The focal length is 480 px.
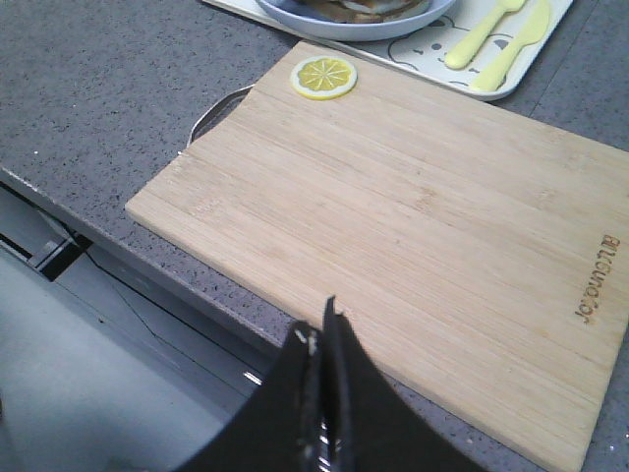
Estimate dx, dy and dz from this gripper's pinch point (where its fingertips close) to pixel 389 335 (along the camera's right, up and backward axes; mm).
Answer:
(44, -35, -177)

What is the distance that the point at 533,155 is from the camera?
1.207 ft

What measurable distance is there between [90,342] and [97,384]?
0.111 metres

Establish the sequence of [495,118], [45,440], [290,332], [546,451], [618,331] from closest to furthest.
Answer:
[290,332] < [546,451] < [618,331] < [495,118] < [45,440]

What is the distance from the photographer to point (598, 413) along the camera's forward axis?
0.859 feet

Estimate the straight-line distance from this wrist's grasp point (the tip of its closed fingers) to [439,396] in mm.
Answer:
183

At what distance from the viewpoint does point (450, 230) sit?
333mm

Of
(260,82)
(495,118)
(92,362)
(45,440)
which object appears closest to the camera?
(495,118)

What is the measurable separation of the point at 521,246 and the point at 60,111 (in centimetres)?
40.3

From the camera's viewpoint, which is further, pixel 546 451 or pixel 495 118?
pixel 495 118

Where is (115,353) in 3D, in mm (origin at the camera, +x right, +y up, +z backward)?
(-462, -304, -1149)

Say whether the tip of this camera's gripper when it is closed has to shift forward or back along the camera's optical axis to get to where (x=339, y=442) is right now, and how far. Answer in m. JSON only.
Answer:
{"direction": "back", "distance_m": 0.046}

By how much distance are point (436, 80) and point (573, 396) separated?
0.274 metres

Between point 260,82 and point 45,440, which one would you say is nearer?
point 260,82

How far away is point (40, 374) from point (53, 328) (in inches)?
4.34

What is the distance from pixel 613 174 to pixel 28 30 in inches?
22.42

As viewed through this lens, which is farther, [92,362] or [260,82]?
[92,362]

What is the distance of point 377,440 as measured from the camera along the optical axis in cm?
6.7

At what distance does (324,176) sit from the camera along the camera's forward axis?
36.7cm

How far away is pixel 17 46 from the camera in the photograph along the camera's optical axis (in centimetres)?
50.2

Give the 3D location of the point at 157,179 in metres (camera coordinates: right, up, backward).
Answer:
(-0.117, 0.034, -0.371)

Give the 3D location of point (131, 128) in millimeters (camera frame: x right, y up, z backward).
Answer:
(-158, 84, -427)

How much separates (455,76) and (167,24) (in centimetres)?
30.3

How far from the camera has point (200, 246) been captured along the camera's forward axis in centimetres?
33.8

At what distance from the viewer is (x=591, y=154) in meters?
0.365

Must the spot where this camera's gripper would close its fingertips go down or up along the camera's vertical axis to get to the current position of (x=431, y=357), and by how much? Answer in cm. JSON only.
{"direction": "down", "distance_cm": 4.6}

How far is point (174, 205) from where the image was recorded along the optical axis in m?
0.357
